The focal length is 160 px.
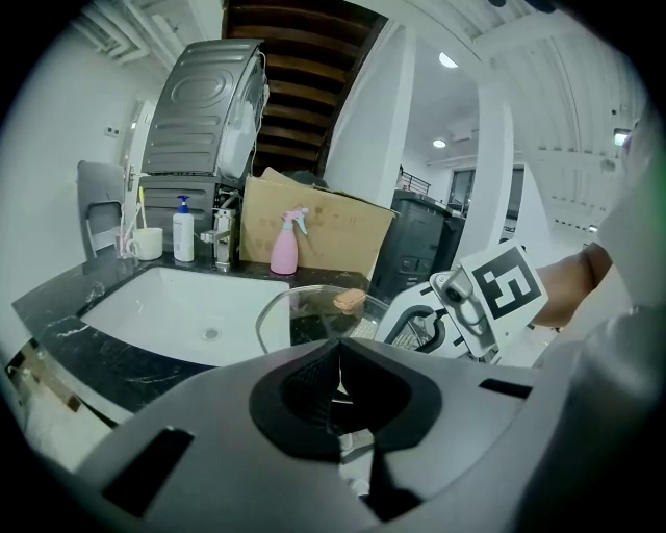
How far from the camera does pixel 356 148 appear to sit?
1.11 meters

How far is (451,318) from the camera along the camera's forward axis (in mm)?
144

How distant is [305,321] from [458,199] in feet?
25.11

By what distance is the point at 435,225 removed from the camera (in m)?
1.06

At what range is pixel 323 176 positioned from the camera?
2312mm

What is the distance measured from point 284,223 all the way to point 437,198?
24.603 feet

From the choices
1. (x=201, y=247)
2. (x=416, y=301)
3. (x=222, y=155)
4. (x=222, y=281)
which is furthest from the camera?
(x=222, y=155)

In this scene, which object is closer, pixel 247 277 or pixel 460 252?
pixel 247 277

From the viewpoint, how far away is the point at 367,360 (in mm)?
80

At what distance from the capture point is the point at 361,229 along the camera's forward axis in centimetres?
56.1

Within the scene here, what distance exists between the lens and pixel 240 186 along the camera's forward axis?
0.87 metres

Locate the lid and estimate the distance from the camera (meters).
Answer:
[301,310], 0.319 meters

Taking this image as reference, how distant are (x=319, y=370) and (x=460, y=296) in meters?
0.14

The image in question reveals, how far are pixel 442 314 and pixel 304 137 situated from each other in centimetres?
229.0

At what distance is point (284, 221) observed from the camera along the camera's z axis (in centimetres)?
48.6

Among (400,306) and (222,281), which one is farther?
(222,281)

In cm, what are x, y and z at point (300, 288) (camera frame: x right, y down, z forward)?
(-8.5, 6.4, 38.8)

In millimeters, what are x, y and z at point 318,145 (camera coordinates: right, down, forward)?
(-192, -1522, 1742)
